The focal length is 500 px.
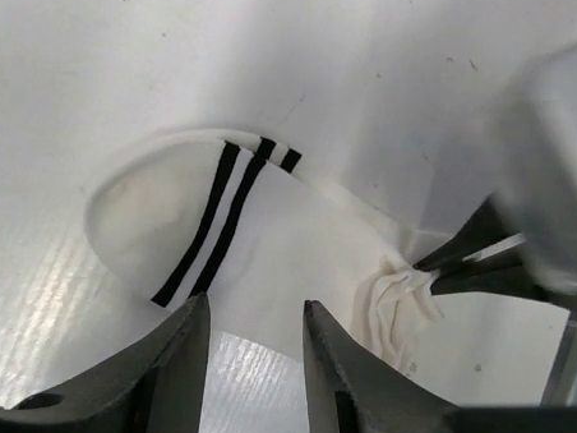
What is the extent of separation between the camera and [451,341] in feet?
0.854

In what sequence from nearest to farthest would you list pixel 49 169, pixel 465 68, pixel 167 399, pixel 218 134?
1. pixel 167 399
2. pixel 49 169
3. pixel 218 134
4. pixel 465 68

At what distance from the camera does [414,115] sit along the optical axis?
264 mm

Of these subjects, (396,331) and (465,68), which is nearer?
(396,331)

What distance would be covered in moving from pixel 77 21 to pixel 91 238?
0.096 meters

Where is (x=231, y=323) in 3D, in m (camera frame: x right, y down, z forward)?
(-0.026, 0.050, 0.229)

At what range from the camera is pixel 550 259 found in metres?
0.091

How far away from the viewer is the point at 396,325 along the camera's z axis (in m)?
0.252

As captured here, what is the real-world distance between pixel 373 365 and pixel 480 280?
124 millimetres

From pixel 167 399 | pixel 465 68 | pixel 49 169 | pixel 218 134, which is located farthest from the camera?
pixel 465 68

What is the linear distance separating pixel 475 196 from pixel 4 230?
22.9 centimetres

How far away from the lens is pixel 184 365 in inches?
4.28

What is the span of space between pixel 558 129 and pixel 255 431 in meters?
0.197

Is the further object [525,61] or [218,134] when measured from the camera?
[525,61]

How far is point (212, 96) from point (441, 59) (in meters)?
0.124

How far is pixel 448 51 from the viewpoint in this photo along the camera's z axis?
0.893 feet

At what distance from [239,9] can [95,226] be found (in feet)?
0.400

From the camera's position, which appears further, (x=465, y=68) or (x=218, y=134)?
(x=465, y=68)

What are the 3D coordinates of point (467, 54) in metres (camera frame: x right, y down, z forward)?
(0.096, -0.087, 0.276)

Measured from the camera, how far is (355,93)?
0.839 feet

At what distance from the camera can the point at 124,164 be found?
8.74 inches

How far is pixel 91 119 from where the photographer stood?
0.721 ft

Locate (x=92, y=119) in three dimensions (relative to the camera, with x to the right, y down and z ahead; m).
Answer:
(-0.086, -0.042, 0.220)
